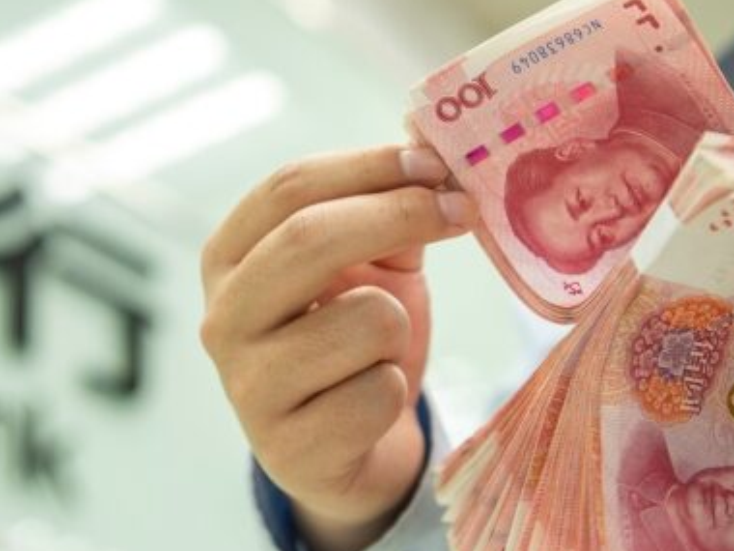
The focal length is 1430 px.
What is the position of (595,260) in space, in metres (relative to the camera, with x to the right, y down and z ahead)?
(0.15, -0.01, 0.93)

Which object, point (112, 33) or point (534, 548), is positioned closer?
point (534, 548)

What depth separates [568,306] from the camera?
3.07ft

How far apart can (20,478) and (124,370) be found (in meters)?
0.32

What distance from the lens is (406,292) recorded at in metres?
1.08

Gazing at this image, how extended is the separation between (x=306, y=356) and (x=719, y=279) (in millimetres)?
283

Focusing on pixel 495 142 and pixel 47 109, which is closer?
pixel 495 142

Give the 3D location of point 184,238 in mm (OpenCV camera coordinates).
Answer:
(-344, -69, 2735)

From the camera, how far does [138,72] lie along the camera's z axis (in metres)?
2.72

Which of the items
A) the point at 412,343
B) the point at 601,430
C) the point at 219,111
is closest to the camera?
the point at 601,430

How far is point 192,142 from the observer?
2.81 metres

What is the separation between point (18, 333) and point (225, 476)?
0.50 meters

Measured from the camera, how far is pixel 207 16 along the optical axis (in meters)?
2.96

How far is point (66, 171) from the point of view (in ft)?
8.30

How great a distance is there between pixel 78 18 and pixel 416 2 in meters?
1.31

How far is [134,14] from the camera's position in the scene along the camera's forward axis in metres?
2.79

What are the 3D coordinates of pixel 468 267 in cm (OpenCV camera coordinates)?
(24, -2, 340)

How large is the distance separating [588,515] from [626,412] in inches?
2.7

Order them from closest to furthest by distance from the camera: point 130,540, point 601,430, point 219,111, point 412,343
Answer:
1. point 601,430
2. point 412,343
3. point 130,540
4. point 219,111

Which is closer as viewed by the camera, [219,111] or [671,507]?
[671,507]

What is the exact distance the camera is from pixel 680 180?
2.49 ft

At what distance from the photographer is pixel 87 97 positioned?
2.59 m

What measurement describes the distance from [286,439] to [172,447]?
1594 mm
